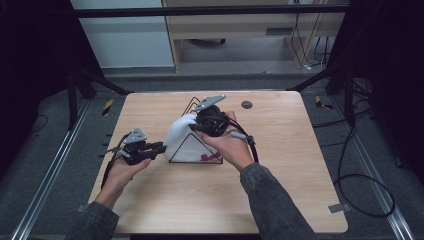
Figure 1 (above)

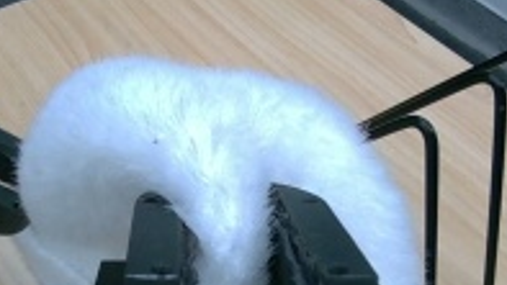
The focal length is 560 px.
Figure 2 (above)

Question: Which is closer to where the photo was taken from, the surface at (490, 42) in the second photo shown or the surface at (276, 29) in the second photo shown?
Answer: the surface at (276, 29) in the second photo shown

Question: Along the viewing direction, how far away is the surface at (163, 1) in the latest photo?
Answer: 468 mm

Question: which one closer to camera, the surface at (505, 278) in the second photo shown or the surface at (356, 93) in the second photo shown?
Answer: the surface at (505, 278) in the second photo shown

